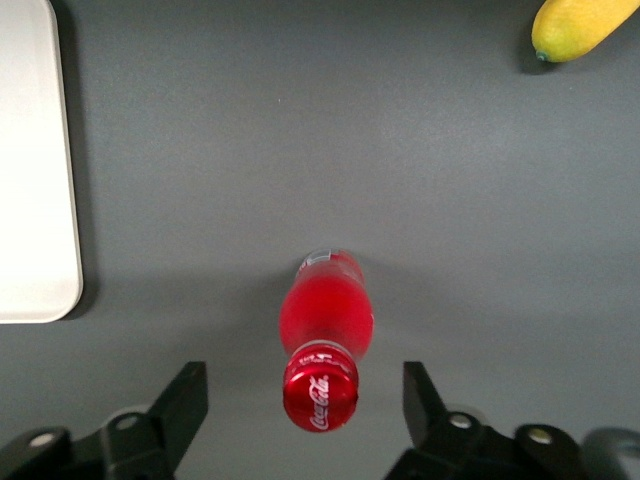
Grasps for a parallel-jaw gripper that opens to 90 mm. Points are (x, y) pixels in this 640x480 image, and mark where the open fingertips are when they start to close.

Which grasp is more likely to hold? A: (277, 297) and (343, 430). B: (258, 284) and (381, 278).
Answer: A

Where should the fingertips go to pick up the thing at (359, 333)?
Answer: [[261, 346], [382, 343]]

